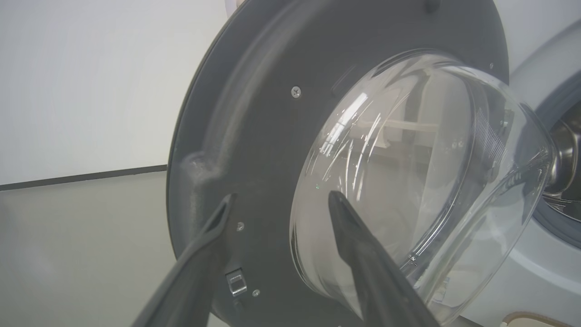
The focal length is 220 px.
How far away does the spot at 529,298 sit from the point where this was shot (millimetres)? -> Close to 396 millimetres.
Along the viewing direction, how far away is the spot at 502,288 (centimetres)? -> 42.5 centimetres or so.
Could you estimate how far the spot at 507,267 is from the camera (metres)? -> Its depth is about 0.405 metres.
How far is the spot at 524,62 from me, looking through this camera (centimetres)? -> Roughly 30.1 centimetres.
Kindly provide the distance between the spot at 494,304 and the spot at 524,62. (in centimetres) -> Around 47.6 centimetres.
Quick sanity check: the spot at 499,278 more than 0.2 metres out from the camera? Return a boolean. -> True
